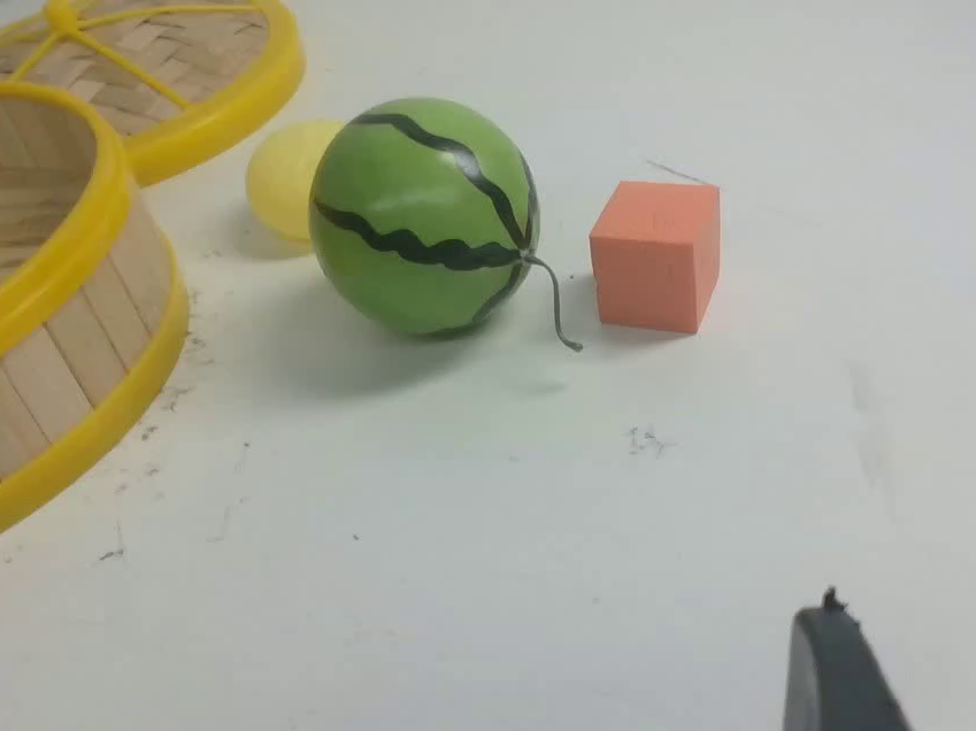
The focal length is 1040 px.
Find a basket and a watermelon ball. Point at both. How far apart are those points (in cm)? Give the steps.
Basket: pixel (5, 437), depth ≈ 31.6 cm
Watermelon ball: pixel (423, 218), depth ≈ 31.8 cm
Offset across the image ≈ 14.2 cm
Depth offset = 31.8 - 31.6 = 0.2 cm
Distance = sqrt(offset across the image^2 + depth offset^2) = sqrt(14.2^2 + 0.2^2) = 14.2 cm
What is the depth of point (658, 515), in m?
0.292
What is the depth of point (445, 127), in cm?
32.7
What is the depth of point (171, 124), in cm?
48.3
